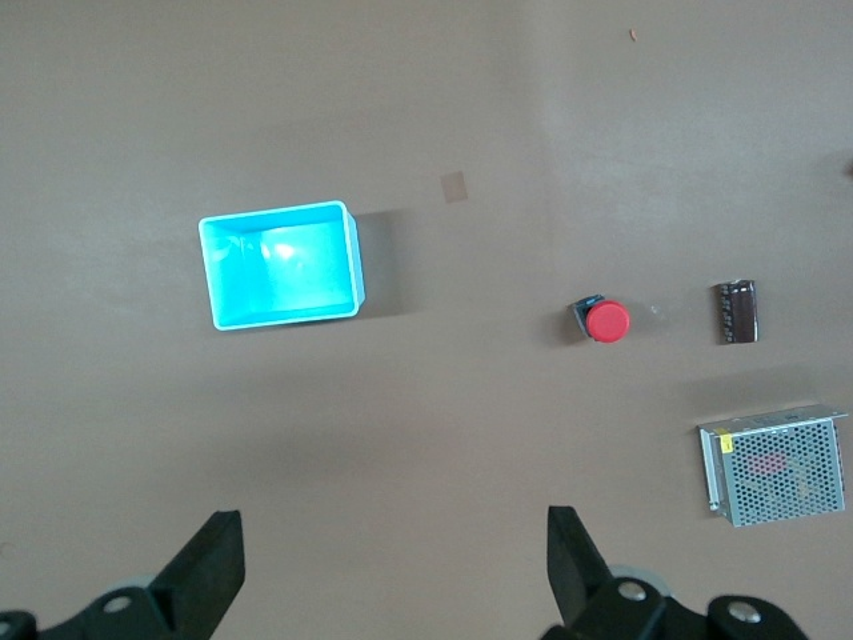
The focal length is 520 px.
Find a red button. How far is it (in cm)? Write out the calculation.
Position in the image: (608, 320)
Edge pixels: (587, 321), (629, 321)
Size in the image = 629 - 587 = 42 px
Physical size ~ 3.8 cm
Depth = focal length * physical size / size in the image = 520 * 3.8 / 42 = 47.0 cm
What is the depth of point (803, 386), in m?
0.535
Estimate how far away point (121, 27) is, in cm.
54.1
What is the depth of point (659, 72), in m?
0.510
